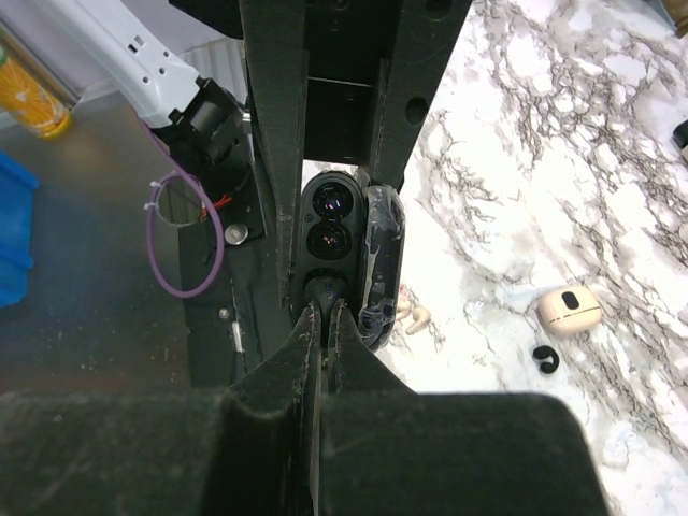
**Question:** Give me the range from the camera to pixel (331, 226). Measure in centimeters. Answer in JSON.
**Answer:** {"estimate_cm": 15.9}

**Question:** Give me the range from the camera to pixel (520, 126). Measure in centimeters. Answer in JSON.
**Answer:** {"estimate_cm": 52.7}

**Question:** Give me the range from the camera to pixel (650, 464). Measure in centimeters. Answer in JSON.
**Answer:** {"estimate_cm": 36.2}

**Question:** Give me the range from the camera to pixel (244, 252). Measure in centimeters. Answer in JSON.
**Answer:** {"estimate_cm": 51.5}

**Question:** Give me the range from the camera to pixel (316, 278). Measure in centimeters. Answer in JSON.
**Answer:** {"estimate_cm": 15.9}

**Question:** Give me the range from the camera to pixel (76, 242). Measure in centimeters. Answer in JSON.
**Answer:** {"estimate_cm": 56.5}

